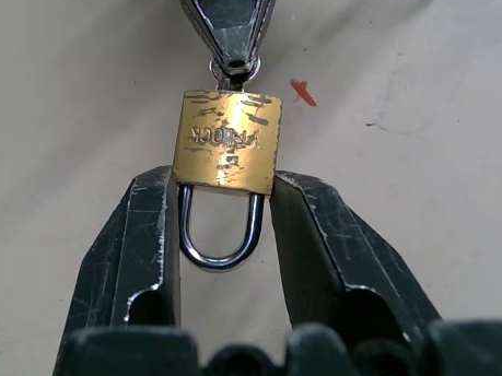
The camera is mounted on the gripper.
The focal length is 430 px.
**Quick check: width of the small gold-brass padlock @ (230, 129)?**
2.5 centimetres

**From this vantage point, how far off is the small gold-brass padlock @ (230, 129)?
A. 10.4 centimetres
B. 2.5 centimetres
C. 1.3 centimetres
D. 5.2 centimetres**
A.

